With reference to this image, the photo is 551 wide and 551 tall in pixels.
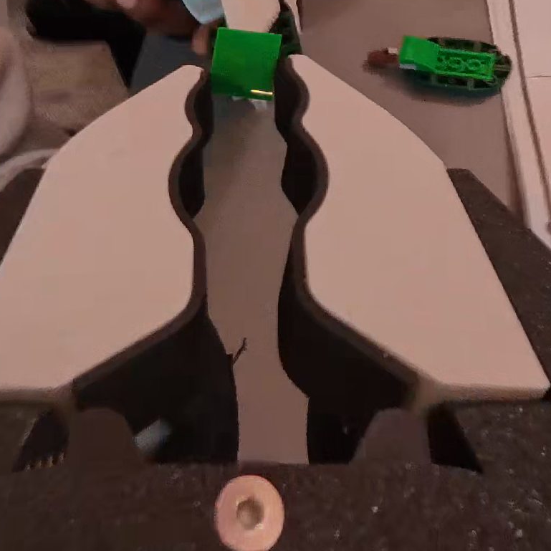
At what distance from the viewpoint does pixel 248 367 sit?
22.4cm

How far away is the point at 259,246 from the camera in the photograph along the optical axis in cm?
24.1

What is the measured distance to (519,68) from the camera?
0.25 m

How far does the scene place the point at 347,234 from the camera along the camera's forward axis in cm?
8.4

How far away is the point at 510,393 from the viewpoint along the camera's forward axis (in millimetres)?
70

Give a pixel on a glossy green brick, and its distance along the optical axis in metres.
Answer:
(243, 64), 0.133 metres
